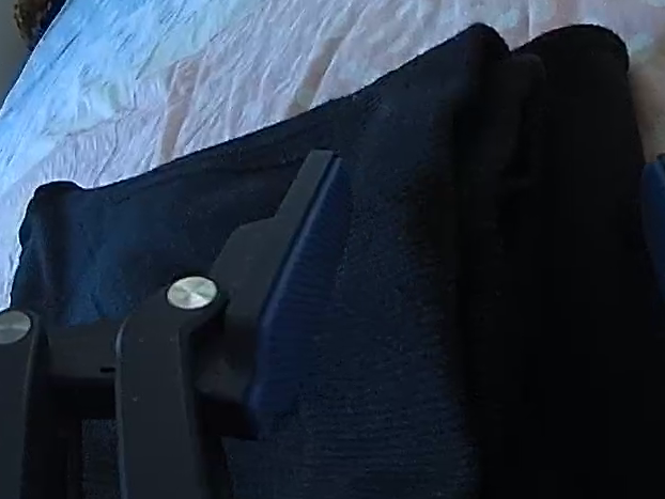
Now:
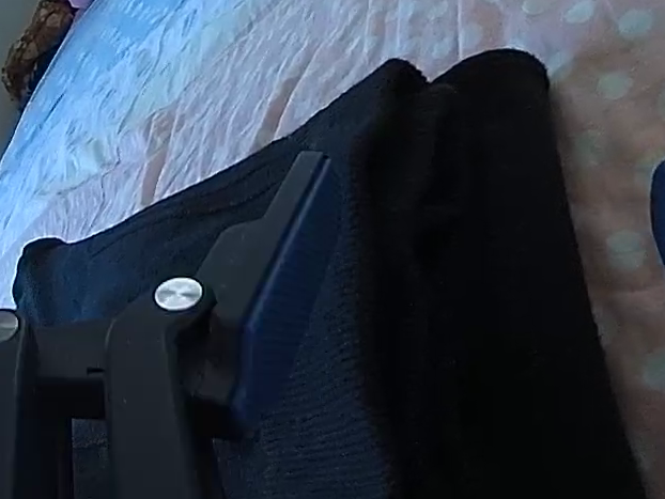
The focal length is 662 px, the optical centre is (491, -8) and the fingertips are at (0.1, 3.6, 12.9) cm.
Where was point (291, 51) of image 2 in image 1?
[333, 11]
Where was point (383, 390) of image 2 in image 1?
[460, 370]
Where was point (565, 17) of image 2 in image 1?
out of view
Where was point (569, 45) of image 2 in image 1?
[650, 27]
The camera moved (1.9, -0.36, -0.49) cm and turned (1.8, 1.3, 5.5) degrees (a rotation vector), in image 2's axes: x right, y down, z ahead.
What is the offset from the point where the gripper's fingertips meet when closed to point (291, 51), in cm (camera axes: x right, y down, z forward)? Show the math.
In image 1: (333, 11)
Lens distortion: too large to triangulate
Estimated depth ≈ 35.0 cm
Right of the camera ≈ -11.0 cm
Down from the camera ≈ 3.3 cm
From the fingertips = (right, down, depth) − fingertips = (-11.0, 3.3, 35.0) − (0.1, 3.6, 12.9) = (-11.1, -0.3, 22.1) cm
Would the fingertips close on that exact spot? no
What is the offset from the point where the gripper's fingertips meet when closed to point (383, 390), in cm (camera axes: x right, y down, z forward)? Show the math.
In image 1: (460, 370)
Lens distortion: too large to triangulate
Estimated depth ≈ 10.5 cm
Right of the camera ≈ -2.0 cm
Down from the camera ≈ 7.4 cm
From the fingertips = (right, down, depth) − fingertips = (-2.0, 7.4, 10.5) − (0.1, 3.6, 12.9) = (-2.1, 3.8, -2.4) cm
Would the fingertips close on that exact spot? no
